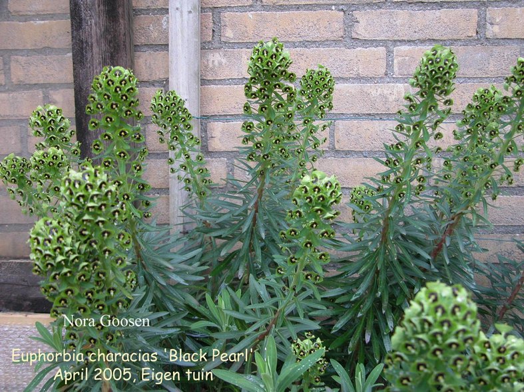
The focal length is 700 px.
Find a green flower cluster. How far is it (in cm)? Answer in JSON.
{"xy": [84, 254], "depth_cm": 78.6}
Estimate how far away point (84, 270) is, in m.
0.777
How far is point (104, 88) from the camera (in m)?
0.875
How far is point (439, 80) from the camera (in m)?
0.935
